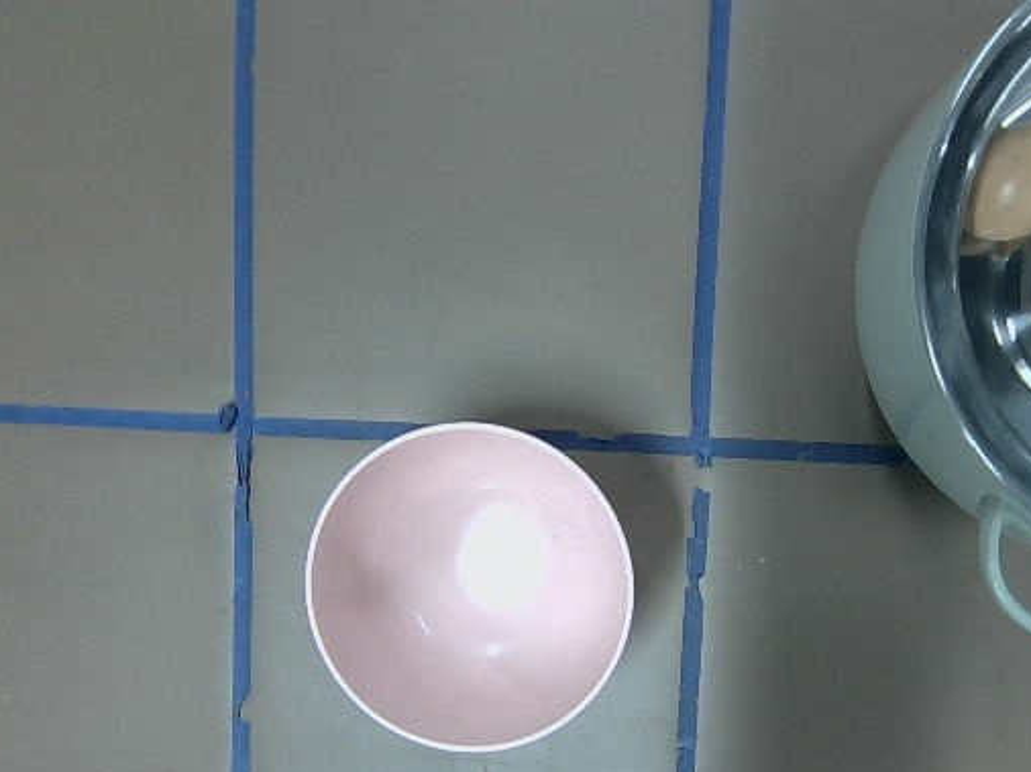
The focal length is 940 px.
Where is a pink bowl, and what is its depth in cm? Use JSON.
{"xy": [473, 575], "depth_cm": 48.1}
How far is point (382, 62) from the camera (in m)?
0.471
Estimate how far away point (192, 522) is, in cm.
49.8
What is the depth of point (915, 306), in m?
0.331
